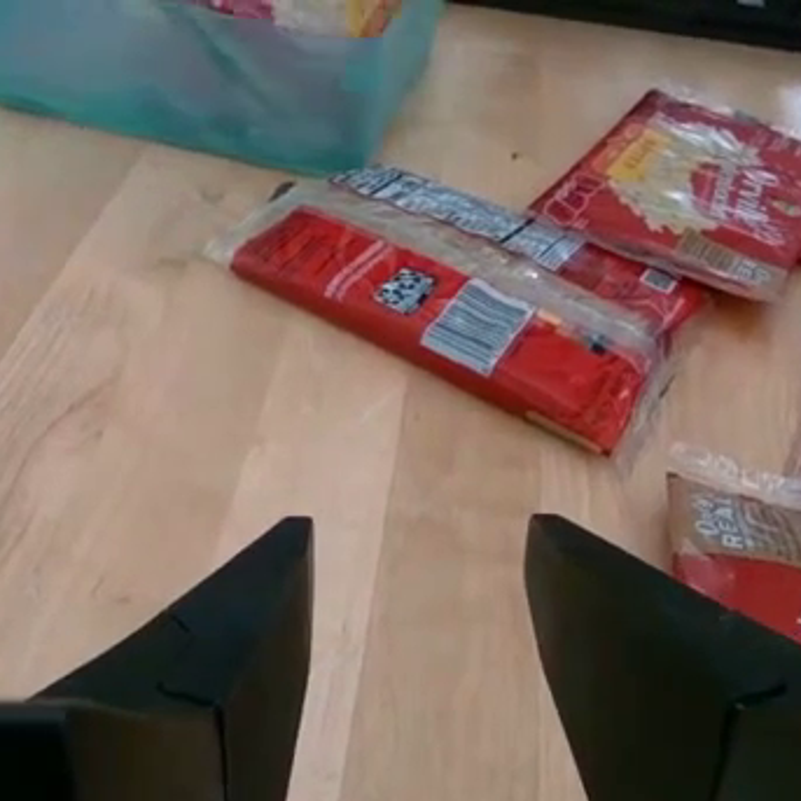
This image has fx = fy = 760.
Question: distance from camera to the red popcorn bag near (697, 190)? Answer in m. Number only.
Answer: 0.342

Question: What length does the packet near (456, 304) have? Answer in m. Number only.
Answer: 0.175

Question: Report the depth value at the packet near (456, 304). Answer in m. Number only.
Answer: 0.277

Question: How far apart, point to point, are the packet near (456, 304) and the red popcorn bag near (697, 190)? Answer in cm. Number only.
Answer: 15.0

